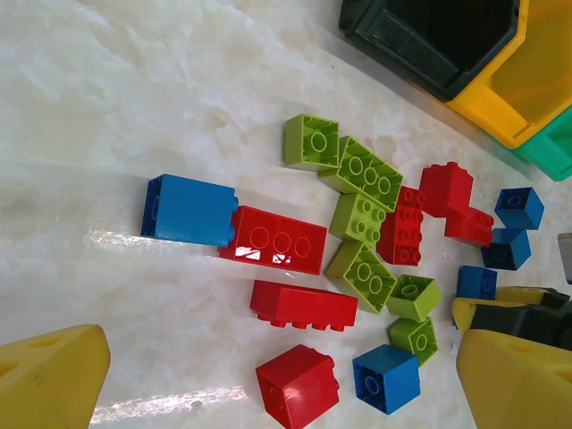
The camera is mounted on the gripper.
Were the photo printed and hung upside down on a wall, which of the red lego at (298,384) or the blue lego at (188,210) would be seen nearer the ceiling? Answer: the red lego
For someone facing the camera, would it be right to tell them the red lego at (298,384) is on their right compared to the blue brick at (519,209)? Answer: yes
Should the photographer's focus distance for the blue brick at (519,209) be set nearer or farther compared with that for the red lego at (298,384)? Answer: farther
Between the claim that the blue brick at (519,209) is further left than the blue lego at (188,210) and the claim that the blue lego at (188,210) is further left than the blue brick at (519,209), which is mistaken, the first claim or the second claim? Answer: the first claim
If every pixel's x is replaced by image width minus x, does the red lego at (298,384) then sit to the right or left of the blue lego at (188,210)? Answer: left
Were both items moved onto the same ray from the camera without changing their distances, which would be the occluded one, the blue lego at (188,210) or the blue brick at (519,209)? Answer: the blue brick
